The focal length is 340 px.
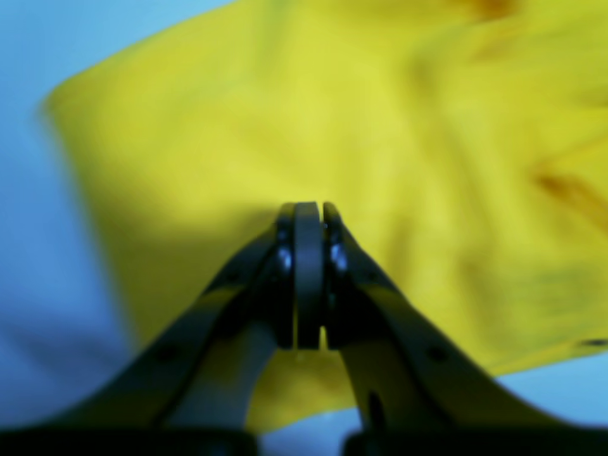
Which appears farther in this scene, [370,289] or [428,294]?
[428,294]

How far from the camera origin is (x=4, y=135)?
0.19 meters

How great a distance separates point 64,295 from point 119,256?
44 millimetres

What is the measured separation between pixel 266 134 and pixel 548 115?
0.419ft

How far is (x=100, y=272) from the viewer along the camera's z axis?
0.586ft

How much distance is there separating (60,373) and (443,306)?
0.680ft

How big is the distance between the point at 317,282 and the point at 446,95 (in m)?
0.12

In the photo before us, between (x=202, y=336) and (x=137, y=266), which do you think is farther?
(x=137, y=266)

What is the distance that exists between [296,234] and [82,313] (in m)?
0.15

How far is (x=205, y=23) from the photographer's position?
15.8 cm

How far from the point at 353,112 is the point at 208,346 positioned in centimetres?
12.6

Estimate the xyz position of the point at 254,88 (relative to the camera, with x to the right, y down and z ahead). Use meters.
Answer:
(-0.022, -0.064, 0.158)

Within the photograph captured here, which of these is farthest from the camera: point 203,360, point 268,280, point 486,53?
point 486,53

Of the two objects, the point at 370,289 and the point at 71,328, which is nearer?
the point at 370,289

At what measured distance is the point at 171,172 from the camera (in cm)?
16.6

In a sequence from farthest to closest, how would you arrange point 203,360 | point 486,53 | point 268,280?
point 486,53 → point 268,280 → point 203,360

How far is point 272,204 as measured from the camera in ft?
0.52

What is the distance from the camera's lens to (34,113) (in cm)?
18.0

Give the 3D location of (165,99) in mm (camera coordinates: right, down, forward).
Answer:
(-66, -61, 164)

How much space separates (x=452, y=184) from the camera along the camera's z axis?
0.16 meters

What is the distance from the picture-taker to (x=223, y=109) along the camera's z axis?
0.16m

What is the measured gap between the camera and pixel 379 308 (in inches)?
2.84

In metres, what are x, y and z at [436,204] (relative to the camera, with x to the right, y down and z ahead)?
(0.061, -0.011, 0.157)
